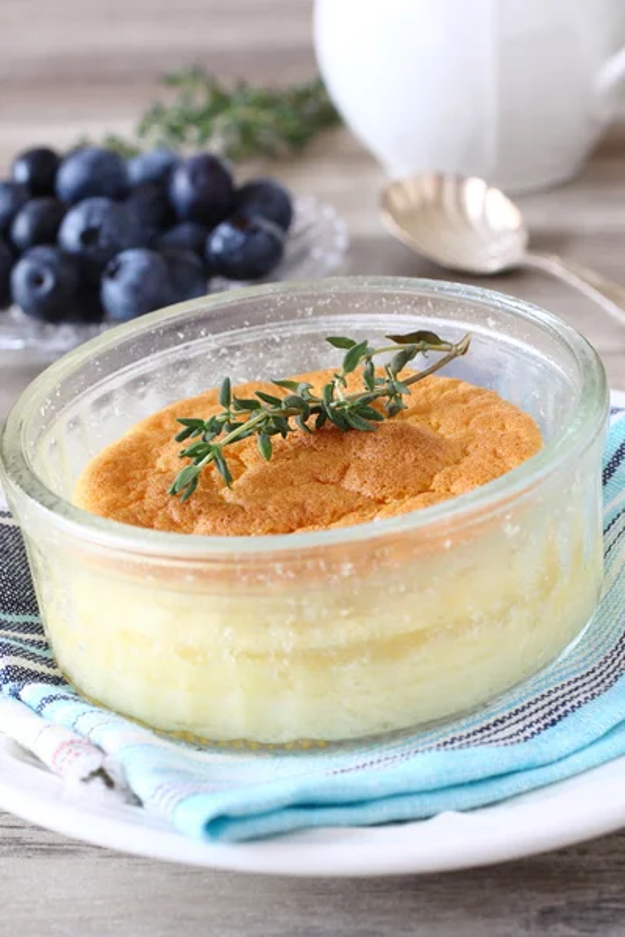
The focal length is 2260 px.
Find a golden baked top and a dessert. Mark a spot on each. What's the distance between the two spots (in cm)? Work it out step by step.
Golden baked top: at (313, 464), depth ≈ 36.2 cm
Dessert: at (366, 600), depth ≈ 33.1 cm
Gap across the image ≈ 2.1 cm
Depth gap = 36.2 − 33.1 = 3.1 cm
Straight-line distance = √(gap across the image² + depth gap²) = √(2.1² + 3.1²) = 3.7 cm
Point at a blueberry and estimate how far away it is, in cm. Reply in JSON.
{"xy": [99, 233], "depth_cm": 53.6}
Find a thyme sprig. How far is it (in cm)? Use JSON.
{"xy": [310, 403], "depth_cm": 36.8}
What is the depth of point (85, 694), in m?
0.359
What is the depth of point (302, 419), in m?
0.367
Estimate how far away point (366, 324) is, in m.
0.408
